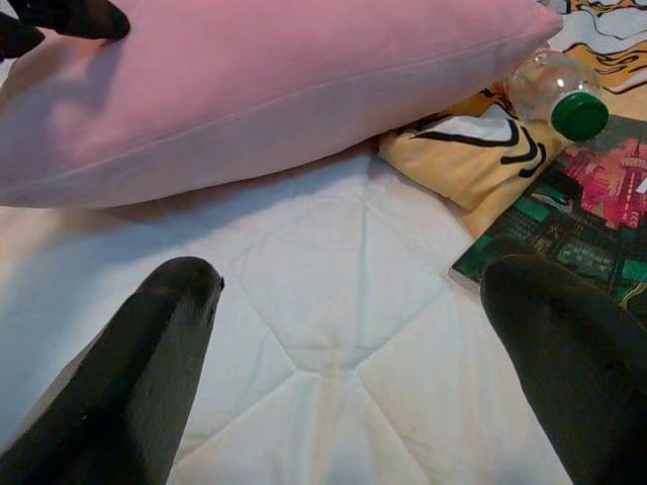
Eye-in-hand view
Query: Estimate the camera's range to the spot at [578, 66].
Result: 32.0 centimeters or so.
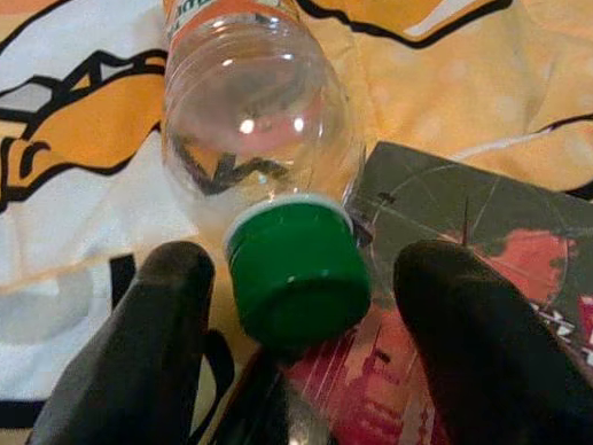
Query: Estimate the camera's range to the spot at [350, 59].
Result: 20.2 centimeters or so.
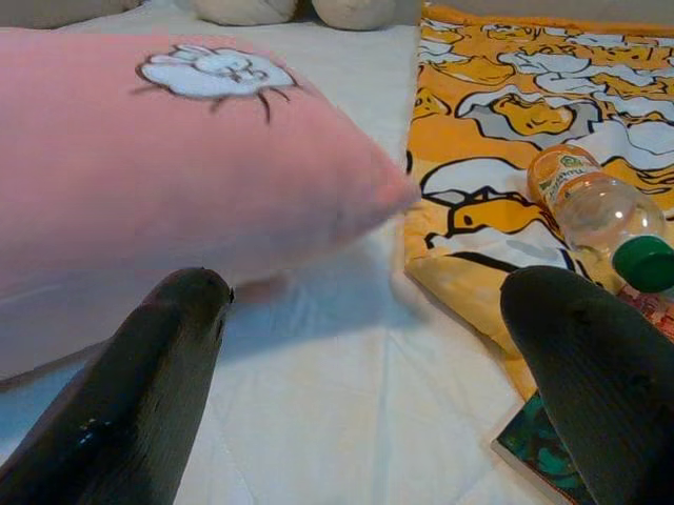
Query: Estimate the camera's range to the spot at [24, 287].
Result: 19.2 centimeters or so.
